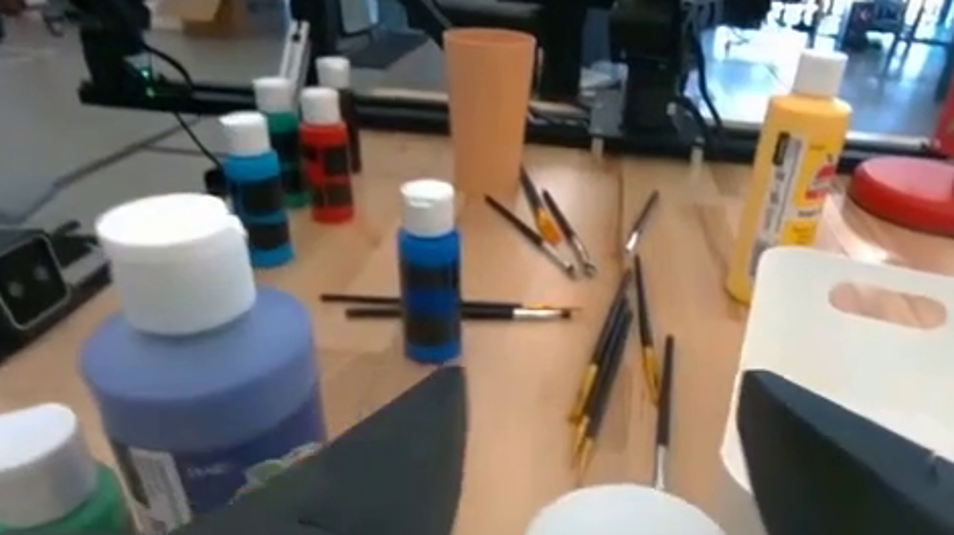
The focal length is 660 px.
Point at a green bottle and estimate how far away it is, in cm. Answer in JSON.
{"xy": [276, 88], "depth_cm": 49.2}
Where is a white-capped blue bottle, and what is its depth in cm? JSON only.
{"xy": [199, 369], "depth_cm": 14.8}
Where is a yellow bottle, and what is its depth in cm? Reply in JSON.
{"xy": [807, 118], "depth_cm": 37.5}
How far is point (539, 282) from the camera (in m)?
0.462
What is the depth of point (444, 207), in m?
0.330
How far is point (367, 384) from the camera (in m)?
0.354
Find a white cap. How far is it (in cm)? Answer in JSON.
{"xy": [173, 236], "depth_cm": 13.8}
